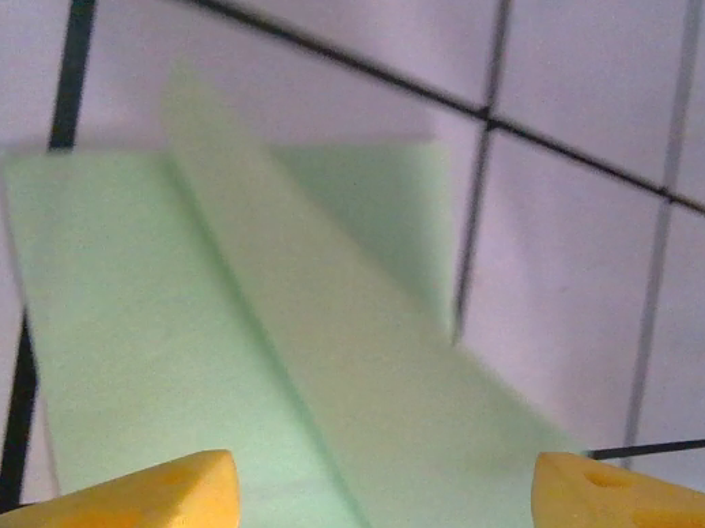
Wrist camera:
From the lens, the spot at [46, 110] is about 9.6 cm away.
The z-distance from the camera to the paper plane at pixel [285, 361] is 12.2 cm.
The estimated distance from the spot at [471, 232] to the paper plane at pixel [285, 361] is 6.4 cm.
The distance of the spot at [626, 444] from the spot at [204, 257] is about 17.6 cm.
The z-distance from the camera to the spot at [204, 257] is 11.1 cm.
A straight line from the spot at [100, 425] to the spot at [46, 110] would be 5.8 cm long.
The actual distance between the spot at [466, 206] and the spot at [588, 478] is close to 8.6 cm.
